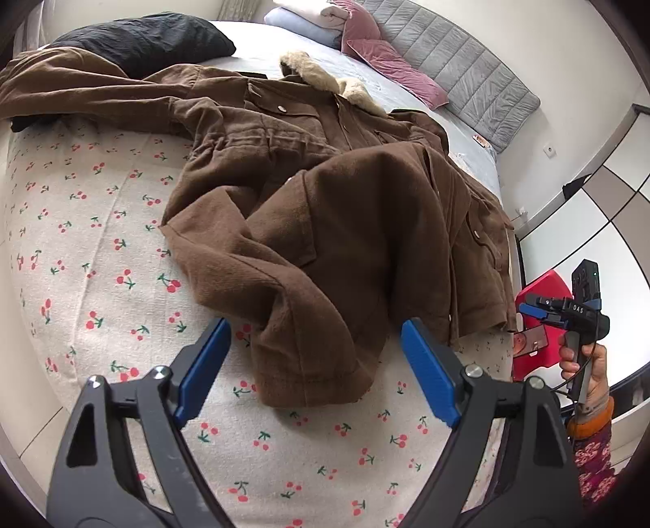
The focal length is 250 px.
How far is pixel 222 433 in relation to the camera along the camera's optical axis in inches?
5.08

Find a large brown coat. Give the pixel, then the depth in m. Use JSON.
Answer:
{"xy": [345, 211], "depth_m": 0.170}

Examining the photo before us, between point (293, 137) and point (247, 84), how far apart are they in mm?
155

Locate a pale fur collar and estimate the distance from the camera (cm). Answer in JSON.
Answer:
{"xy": [317, 77], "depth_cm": 33.4}

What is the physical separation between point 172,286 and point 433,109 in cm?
140.9

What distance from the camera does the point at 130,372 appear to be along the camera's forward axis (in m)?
0.122

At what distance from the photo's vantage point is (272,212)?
15.7cm

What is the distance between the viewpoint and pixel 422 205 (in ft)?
0.558

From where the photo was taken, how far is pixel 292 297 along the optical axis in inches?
4.91

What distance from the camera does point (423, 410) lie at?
19.8 cm

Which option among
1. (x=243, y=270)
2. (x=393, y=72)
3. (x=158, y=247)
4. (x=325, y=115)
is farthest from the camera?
(x=393, y=72)

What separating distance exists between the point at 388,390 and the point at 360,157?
19.8 cm

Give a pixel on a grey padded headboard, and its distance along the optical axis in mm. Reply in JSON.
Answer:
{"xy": [467, 69], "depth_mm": 1017}

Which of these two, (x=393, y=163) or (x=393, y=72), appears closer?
(x=393, y=163)

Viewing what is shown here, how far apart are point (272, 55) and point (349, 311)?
2.580 feet

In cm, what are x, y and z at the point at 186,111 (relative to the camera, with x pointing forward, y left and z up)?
(20.2, 13.4, 15.2)

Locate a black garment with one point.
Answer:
[142,41]

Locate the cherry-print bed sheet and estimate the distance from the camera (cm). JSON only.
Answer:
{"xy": [102, 252], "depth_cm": 14.7}

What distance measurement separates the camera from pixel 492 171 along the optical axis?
0.898 m

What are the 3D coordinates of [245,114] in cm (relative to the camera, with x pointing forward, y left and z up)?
(21.8, 7.1, 14.5)

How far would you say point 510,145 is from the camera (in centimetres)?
122.4

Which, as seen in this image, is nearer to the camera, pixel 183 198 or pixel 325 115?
pixel 183 198

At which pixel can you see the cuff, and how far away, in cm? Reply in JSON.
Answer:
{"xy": [317, 374], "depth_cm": 13.9}
